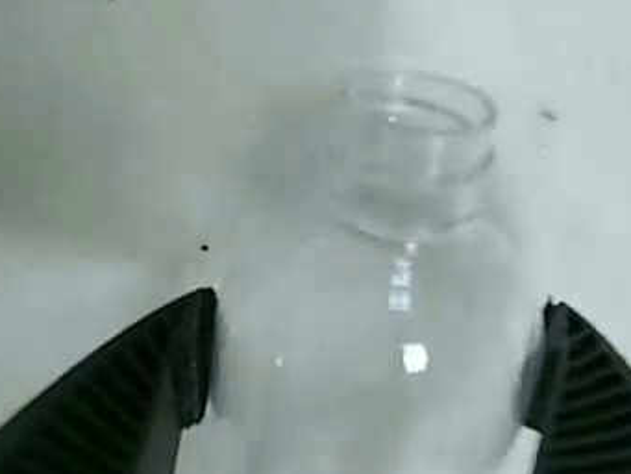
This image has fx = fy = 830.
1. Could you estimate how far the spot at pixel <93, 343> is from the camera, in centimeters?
13.5 centimeters
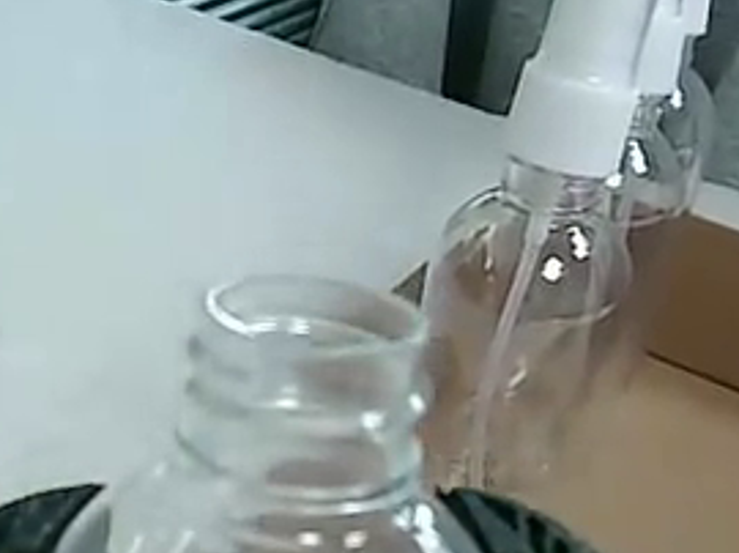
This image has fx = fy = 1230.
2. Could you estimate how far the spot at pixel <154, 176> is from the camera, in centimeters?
42.7 centimeters
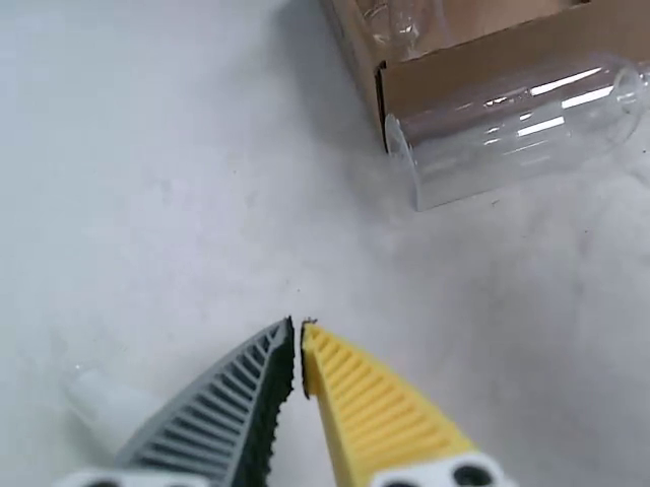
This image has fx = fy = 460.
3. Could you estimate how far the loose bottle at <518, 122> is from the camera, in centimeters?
21.5 centimeters
